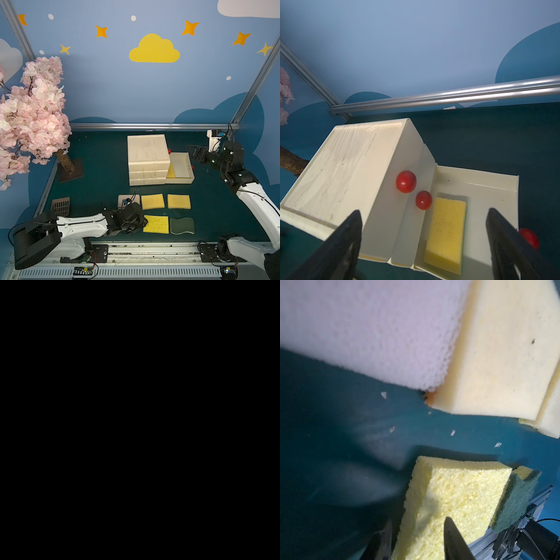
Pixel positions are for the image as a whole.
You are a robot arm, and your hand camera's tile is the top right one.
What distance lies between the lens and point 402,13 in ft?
1.291

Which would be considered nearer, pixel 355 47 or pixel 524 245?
pixel 524 245

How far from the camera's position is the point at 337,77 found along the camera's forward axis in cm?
69.3

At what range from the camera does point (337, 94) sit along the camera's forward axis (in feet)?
2.604

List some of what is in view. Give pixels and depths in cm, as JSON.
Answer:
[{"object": "red knobs", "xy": [406, 181], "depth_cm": 23.8}, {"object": "smooth yellow sponge", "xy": [446, 230], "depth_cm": 33.1}]

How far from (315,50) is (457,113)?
0.603 meters

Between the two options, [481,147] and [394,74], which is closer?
[481,147]

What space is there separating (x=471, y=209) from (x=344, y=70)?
657 millimetres

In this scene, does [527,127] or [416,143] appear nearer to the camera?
[416,143]

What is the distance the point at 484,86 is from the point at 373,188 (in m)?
0.413

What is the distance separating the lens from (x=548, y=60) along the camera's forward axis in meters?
0.360

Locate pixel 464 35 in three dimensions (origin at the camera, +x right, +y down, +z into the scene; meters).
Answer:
(0.114, -0.250, 0.387)

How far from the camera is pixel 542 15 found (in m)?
0.308

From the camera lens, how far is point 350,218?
87mm

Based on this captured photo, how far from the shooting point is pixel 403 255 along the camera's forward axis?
0.254 meters

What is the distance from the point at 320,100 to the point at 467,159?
2.502ft

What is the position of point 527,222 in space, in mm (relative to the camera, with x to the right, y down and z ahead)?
(207, 146, 308)

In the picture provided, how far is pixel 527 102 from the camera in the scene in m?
0.452
